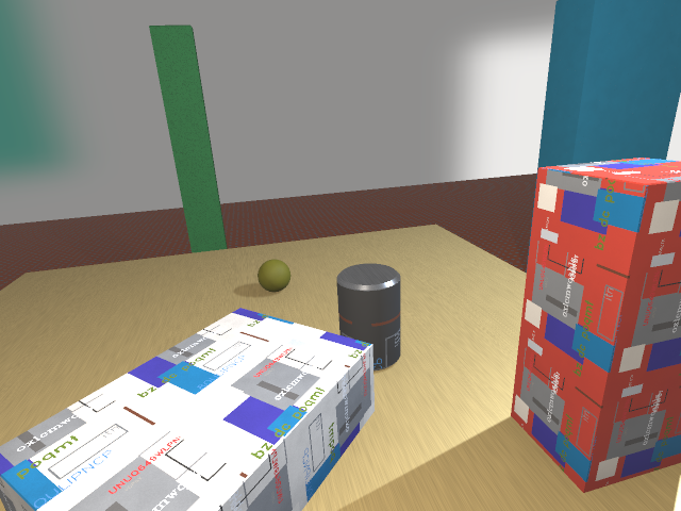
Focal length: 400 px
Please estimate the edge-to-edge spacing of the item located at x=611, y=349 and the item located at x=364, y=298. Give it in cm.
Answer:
13
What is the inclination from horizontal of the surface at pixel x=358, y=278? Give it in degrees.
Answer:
0
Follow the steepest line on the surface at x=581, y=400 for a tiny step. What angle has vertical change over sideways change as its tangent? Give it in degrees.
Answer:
90
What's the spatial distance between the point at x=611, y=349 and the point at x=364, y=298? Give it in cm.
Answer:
23
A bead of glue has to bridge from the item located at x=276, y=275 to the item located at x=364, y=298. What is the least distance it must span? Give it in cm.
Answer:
19
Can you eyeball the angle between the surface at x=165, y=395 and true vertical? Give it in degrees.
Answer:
90
